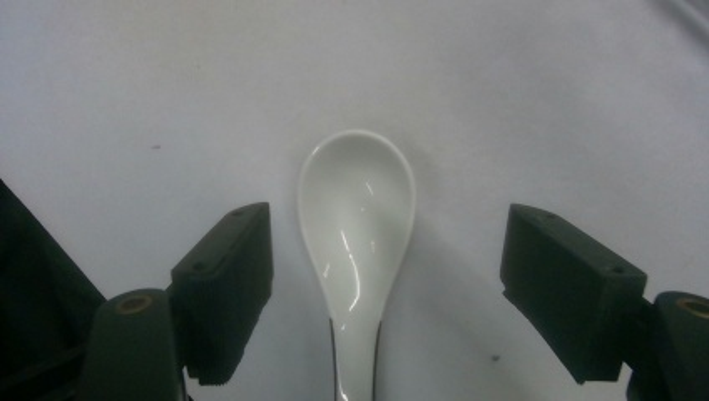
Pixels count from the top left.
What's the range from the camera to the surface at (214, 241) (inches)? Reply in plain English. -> The depth is 3.1 inches.
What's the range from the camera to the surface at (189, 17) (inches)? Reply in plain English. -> The depth is 6.0 inches.
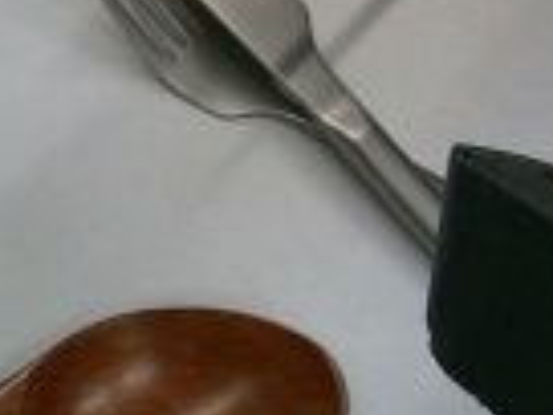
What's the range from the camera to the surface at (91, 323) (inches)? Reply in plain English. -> The depth is 7.8 inches.
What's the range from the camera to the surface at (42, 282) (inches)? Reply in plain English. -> The depth is 7.8 inches.
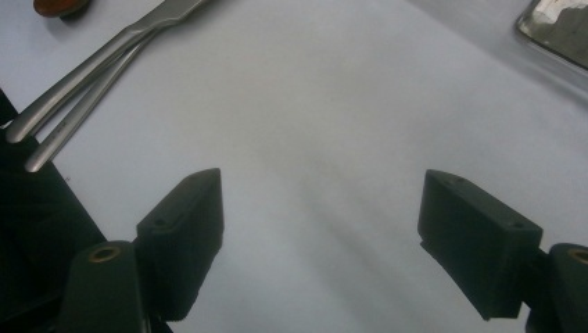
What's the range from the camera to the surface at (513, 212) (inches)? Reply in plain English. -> The depth is 2.8 inches.
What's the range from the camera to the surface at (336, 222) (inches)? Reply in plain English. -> The depth is 6.5 inches.
